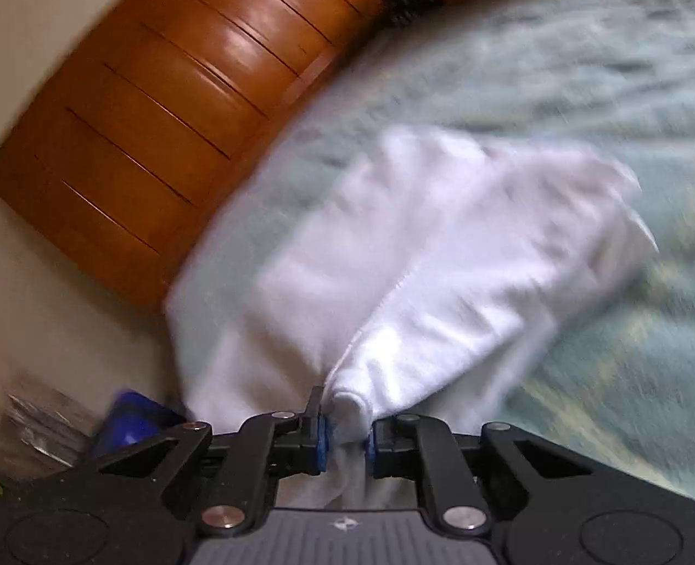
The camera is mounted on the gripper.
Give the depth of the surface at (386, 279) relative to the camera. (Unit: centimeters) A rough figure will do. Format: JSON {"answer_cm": 19}
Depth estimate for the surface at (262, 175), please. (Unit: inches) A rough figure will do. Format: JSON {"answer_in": 30}
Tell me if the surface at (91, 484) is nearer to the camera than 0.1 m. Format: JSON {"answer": true}
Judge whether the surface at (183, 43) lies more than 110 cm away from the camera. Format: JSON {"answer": false}
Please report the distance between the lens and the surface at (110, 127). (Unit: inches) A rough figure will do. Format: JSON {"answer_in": 28}
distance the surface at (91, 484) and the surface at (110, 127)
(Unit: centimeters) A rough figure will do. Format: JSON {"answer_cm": 88}
